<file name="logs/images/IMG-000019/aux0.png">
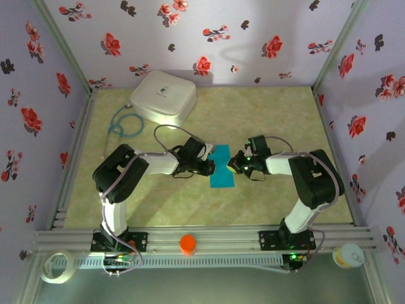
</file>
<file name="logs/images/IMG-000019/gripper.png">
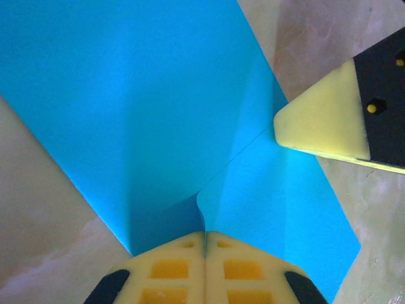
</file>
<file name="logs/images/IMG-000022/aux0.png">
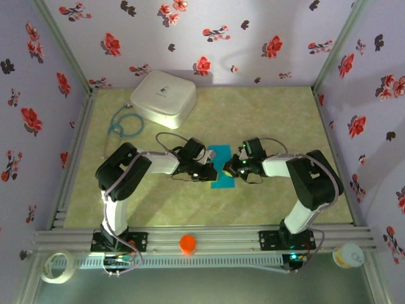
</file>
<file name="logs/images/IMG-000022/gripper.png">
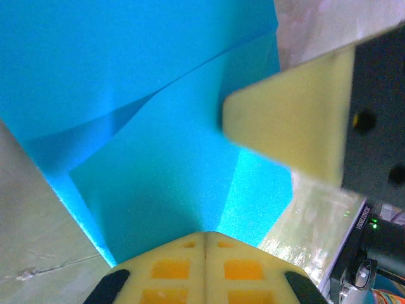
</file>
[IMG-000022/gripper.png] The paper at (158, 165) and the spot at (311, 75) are 48 mm apart.
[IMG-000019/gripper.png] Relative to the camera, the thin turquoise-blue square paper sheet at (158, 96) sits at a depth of 92 mm.
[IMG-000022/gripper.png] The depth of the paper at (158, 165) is 73 mm.
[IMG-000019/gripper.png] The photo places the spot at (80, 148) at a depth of 78 mm.
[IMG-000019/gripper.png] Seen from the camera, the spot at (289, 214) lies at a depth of 120 mm.
